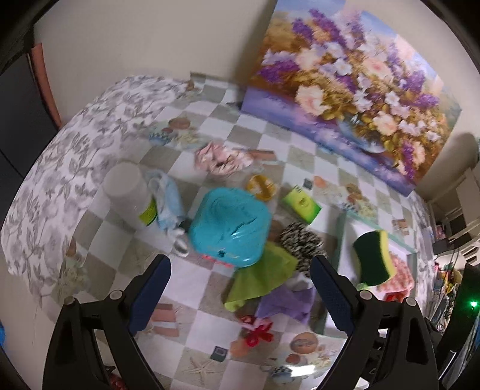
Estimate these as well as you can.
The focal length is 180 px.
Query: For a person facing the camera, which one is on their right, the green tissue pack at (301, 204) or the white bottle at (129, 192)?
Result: the white bottle
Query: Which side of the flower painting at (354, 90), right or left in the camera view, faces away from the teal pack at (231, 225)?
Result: right
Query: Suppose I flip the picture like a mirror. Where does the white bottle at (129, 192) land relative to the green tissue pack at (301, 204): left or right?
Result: right
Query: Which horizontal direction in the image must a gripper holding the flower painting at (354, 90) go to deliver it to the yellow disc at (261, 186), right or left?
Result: left
